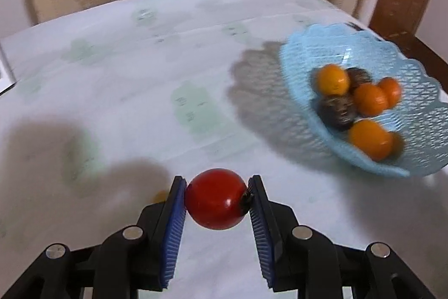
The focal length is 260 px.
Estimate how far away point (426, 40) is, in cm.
175.6
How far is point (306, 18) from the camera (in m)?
0.421
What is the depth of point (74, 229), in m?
0.169
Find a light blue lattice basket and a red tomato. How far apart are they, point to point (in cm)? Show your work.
Light blue lattice basket: pixel (424, 121), depth ~ 23.5 cm
Red tomato: pixel (214, 195), depth ~ 10.9 cm
Offset in the image plane ~ 24.5 cm
Depth offset = 23.5 - 10.9 = 12.6 cm
Straight-line distance = sqrt(offset in the image plane**2 + depth offset**2) = sqrt(24.5**2 + 12.6**2) = 27.6 cm
